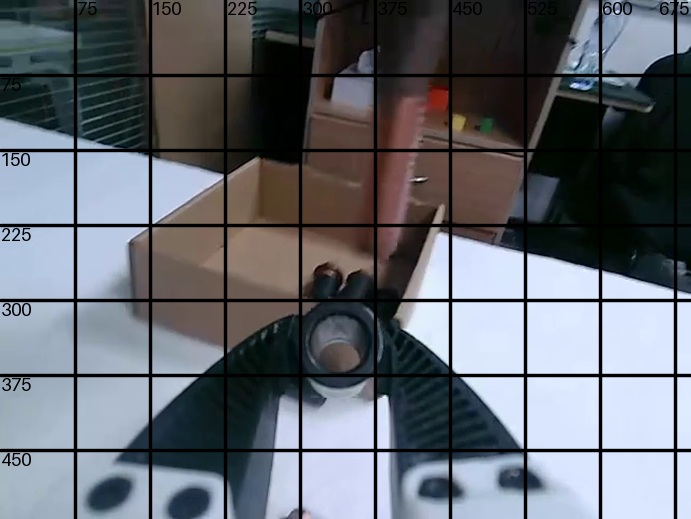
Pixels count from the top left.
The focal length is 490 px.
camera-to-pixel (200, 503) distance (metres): 0.073
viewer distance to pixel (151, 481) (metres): 0.077
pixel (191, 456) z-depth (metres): 0.084
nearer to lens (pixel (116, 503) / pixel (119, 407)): pixel (116, 503)
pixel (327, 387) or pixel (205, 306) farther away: pixel (205, 306)
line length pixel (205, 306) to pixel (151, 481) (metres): 0.235
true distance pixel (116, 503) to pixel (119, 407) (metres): 0.223
